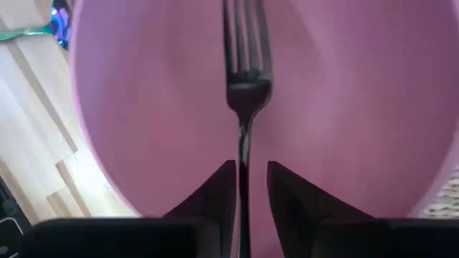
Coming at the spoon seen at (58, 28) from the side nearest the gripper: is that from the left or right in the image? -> right
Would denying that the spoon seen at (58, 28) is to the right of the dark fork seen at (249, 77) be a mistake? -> no
